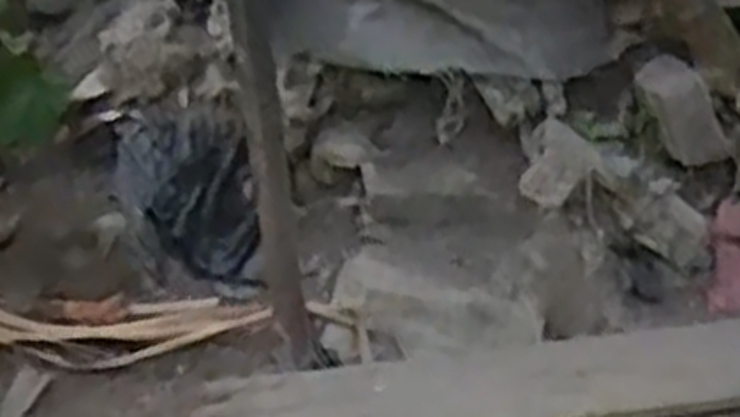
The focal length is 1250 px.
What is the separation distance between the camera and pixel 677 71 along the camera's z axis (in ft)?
3.919

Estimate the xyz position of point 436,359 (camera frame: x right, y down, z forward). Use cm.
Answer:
(5.6, 12.9, 106.4)

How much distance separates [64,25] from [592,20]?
59.7 cm

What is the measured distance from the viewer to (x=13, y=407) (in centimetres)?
109.4

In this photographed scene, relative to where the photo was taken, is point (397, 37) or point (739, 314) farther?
point (397, 37)

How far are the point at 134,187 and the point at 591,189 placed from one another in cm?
45.7

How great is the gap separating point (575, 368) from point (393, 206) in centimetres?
26.4

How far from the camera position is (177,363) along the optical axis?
113.2 cm

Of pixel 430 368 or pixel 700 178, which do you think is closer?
pixel 430 368

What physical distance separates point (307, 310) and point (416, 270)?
0.115 m

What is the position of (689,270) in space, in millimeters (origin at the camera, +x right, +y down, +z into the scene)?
(294, 56, 1136)

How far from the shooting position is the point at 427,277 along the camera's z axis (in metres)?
1.121

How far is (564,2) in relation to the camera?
1252 millimetres

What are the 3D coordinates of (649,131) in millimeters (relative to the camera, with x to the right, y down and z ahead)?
(274, -76, 1224)

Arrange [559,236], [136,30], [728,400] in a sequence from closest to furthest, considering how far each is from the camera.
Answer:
[728,400] < [559,236] < [136,30]

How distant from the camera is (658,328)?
3.573 ft

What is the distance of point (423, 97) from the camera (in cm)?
127.4

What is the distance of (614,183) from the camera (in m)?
1.209

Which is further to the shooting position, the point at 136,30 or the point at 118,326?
the point at 136,30

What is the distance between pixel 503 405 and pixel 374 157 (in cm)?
32.1

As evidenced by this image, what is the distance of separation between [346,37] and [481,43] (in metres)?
0.135

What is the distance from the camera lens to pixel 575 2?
4.107ft

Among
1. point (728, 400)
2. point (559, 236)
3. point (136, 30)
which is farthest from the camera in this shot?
point (136, 30)
